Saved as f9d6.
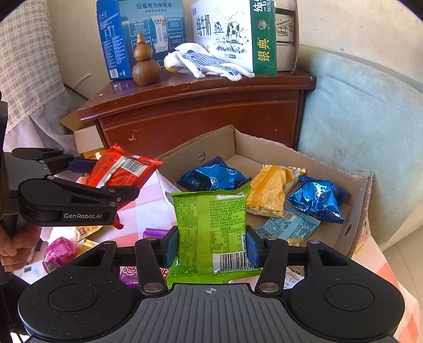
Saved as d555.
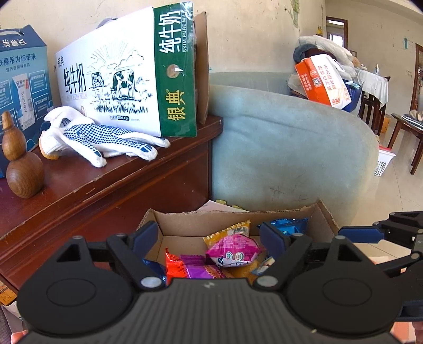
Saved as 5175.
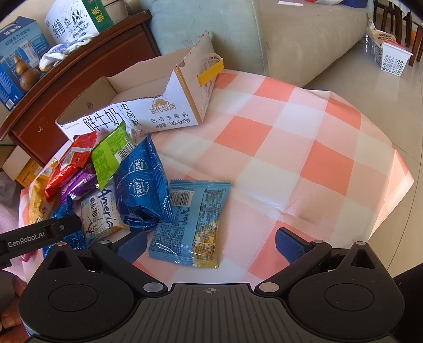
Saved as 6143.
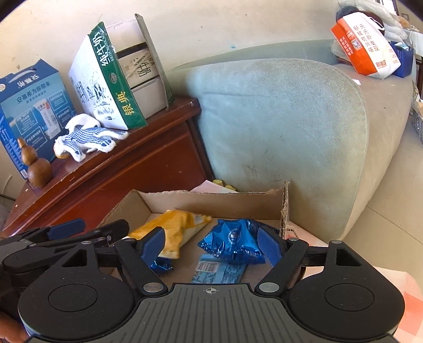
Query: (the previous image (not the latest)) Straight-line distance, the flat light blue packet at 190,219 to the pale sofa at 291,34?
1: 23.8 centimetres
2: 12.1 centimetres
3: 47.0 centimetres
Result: 3
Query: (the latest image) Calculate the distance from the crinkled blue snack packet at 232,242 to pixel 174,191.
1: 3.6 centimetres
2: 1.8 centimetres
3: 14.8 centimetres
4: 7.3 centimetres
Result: 3
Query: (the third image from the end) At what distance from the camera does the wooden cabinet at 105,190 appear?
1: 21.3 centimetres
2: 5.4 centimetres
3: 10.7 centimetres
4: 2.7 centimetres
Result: 1
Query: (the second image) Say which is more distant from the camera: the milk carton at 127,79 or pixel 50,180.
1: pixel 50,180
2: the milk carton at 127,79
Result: 2
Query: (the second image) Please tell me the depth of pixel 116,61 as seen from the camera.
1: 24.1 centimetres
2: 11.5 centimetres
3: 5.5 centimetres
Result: 1
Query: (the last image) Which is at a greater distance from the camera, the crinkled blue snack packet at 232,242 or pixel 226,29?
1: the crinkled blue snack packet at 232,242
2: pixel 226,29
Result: 2
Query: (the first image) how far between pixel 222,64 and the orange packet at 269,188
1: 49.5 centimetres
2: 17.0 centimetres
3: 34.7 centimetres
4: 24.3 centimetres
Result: 4
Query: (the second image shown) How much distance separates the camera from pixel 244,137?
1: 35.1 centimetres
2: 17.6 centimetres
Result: 1
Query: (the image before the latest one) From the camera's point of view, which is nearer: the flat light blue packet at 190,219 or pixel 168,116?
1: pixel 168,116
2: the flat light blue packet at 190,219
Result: 2
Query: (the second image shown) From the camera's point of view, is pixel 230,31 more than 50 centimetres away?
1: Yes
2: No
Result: 1
